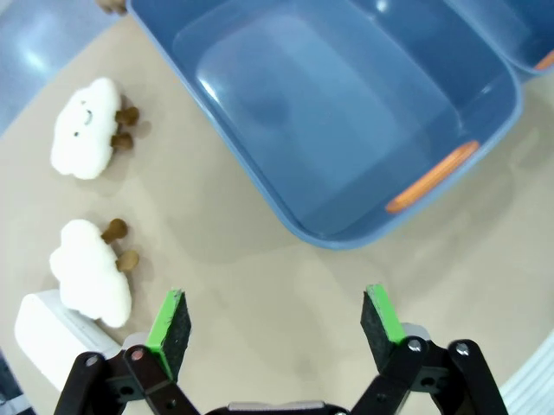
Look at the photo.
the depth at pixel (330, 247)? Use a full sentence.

The estimated depth of pixel (330, 247) from the camera is 16.0 cm.

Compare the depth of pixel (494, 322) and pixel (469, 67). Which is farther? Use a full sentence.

Given pixel (494, 322) and pixel (469, 67), the farther one from the lens is pixel (494, 322).

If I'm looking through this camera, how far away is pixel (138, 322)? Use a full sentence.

From where the picture was taken, pixel (138, 322) is about 26.1 cm away.

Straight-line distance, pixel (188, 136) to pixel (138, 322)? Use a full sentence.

Between pixel (188, 136) and pixel (138, 322), the distance is 18.0 cm.

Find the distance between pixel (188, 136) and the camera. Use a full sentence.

The estimated depth of pixel (188, 136) from the camera is 27.5 cm.

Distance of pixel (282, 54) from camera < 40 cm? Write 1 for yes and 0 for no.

1

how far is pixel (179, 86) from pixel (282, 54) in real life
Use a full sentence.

The vector from pixel (282, 54) to pixel (179, 86) has a length of 10.5 cm.

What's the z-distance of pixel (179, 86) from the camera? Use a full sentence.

In camera coordinates, pixel (179, 86) has a depth of 28.2 cm.

